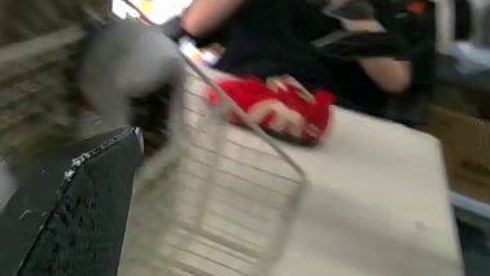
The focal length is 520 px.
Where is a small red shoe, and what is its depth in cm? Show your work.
Location: (292, 114)
Endpoints: (264, 130), (284, 77)
Span in the image = √((284 - 264)² + (130 - 77)²) = 57 px
Physical span ≈ 7.1 cm
Depth = focal length · physical span / span in the image = 520 · 7.1 / 57 = 64.8 cm
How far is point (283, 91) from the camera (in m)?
0.630
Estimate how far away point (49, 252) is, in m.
0.063
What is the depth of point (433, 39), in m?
0.462
